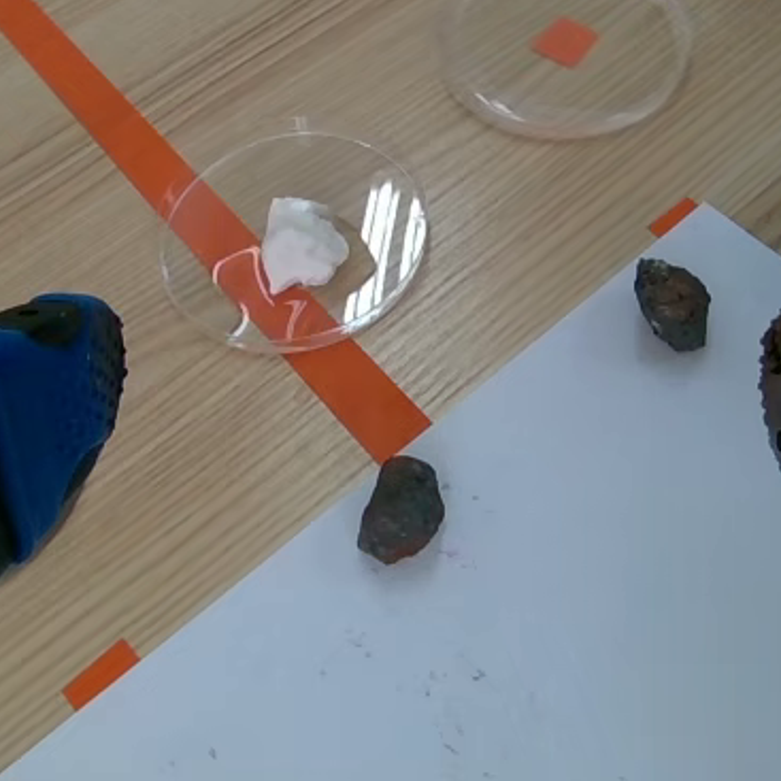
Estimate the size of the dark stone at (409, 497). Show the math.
Real size ≈ 2.8 cm
Opposite edges: (384, 563), (424, 462)
Size in the image = sqrt((424 - 384)^2 + (563 - 462)^2) = 109 px
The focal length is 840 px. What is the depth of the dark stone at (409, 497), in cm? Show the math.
Depth = focal length * real size / size in the image = 840 * 2.8 / 109 = 21.6 cm
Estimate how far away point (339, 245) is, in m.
0.267
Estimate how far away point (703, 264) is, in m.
0.259
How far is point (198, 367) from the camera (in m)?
0.260
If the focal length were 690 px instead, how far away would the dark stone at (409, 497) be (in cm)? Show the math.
Depth = focal length * real size / size in the image = 690 * 2.8 / 109 = 17.7 cm
